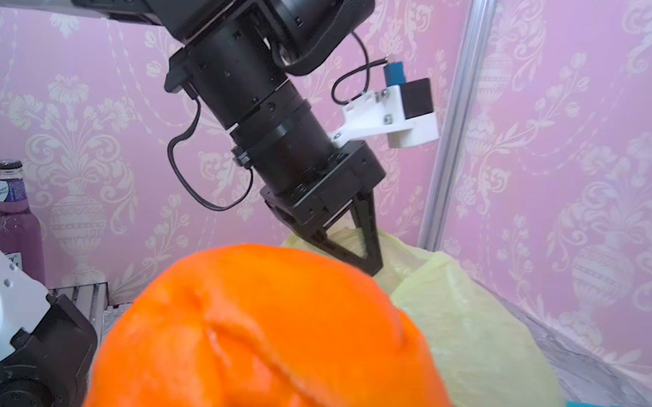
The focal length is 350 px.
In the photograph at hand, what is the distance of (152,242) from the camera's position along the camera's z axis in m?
0.590

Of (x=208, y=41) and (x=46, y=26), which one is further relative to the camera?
(x=46, y=26)

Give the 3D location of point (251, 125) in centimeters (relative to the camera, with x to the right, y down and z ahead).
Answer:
(-4.9, -4.7, 22.4)

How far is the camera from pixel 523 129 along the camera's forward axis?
2.415 ft

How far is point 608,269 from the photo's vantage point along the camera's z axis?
63.3cm

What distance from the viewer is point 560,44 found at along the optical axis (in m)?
0.675

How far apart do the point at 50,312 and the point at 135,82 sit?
0.360m

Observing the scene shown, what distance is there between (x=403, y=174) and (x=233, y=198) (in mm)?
398

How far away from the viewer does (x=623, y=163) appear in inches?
24.05

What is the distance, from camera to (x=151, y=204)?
570 millimetres

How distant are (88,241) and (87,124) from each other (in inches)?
7.17

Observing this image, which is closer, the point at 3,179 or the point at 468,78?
the point at 3,179

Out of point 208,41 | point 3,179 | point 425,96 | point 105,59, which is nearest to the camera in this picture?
point 208,41

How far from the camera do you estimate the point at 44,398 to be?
235 millimetres

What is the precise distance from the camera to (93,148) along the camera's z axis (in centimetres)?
50.1

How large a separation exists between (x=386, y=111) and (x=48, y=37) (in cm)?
48.2

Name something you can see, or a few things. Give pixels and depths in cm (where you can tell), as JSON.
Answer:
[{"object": "orange fruit", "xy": [272, 382]}, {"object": "purple bottle", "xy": [17, 219], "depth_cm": 41.5}]

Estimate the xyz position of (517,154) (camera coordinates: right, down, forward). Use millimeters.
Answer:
(365, -89, 748)
